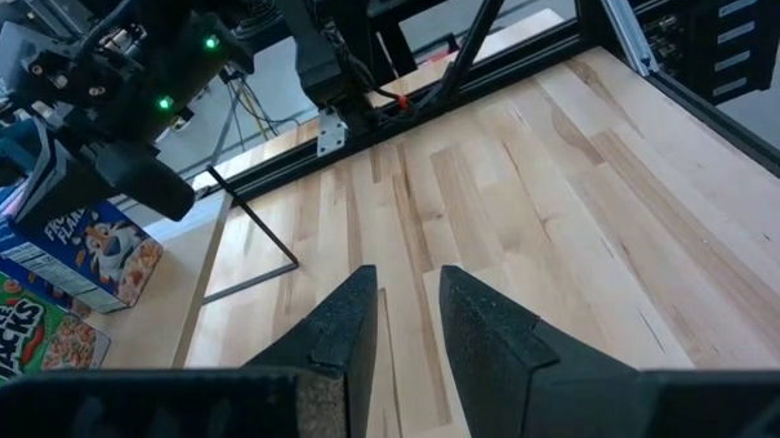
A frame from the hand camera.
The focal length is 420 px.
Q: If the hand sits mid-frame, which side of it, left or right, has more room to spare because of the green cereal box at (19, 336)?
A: right
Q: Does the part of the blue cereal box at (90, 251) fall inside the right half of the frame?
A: no
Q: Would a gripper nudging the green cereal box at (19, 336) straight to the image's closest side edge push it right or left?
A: left
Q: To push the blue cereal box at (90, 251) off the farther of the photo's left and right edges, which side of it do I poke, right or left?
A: left
